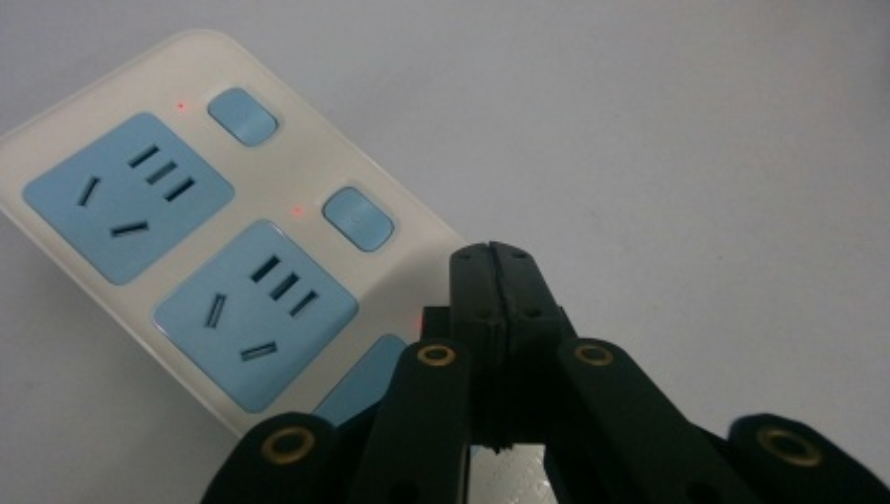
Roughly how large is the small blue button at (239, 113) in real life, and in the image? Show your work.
True span ≈ 1.7 cm
Endpoints: (220, 94), (265, 139)
Span in pixels = √((265 − 220)² + (139 − 94)²) = 64 px
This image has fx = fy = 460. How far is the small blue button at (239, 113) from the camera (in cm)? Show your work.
Depth = focal length × true span / span in pixels = 460 × 1.7 / 64 = 12.2 cm
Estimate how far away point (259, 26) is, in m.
0.166
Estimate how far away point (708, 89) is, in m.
0.200
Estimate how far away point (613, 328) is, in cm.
15.7
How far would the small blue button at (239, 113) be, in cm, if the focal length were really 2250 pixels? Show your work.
Depth = focal length × true span / span in pixels = 2250 × 1.7 / 64 = 59.8 cm
